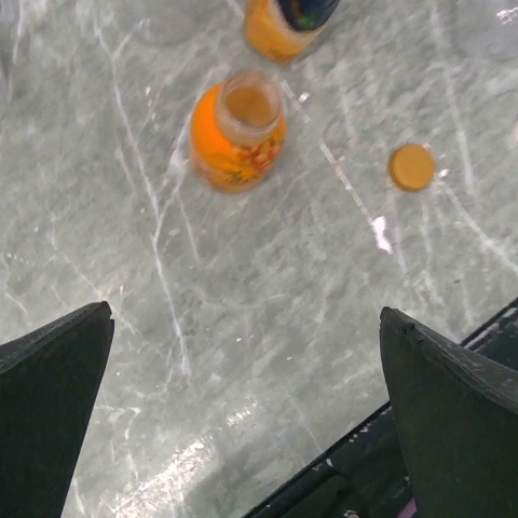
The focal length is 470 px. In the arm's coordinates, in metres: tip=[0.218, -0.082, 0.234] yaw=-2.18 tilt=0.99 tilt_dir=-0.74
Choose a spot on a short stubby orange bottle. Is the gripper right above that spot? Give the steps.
Short stubby orange bottle: at (236, 121)
Going straight down, the gripper lands at: (199, 309)
Error right in the picture ≈ 0.011 m
Error up in the picture ≈ 0.108 m
Picture right, in the arm's axes = (cos(yaw), sin(yaw)) = (cos(-2.18), sin(-2.18)) = (-0.572, -0.820)
Picture up, in the arm's axes = (-sin(yaw), cos(yaw)) = (0.820, -0.572)
Move = error right × picture right + error up × picture up = 0.011 × (-0.572, -0.820) + 0.108 × (0.820, -0.572) = (0.082, -0.071) m
New position = tip + move = (0.218, -0.082) + (0.082, -0.071) = (0.300, -0.153) m
Distance to move = √(0.082² + (-0.071)²) = 0.108 m
Lined up (within 0.02 m)? 0.108 ≥ 0.02, so no
